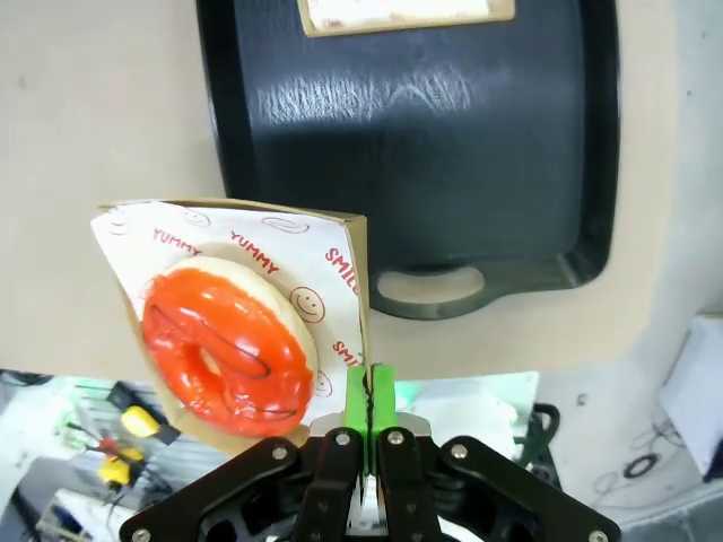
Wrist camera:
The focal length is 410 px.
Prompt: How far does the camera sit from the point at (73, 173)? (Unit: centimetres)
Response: 30.4

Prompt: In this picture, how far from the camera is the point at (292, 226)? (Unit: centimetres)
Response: 13.2

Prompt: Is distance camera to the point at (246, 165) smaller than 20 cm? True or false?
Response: false

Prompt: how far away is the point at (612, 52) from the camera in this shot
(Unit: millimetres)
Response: 215

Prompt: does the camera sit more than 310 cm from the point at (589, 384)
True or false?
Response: false

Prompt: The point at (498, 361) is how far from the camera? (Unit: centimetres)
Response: 36.8

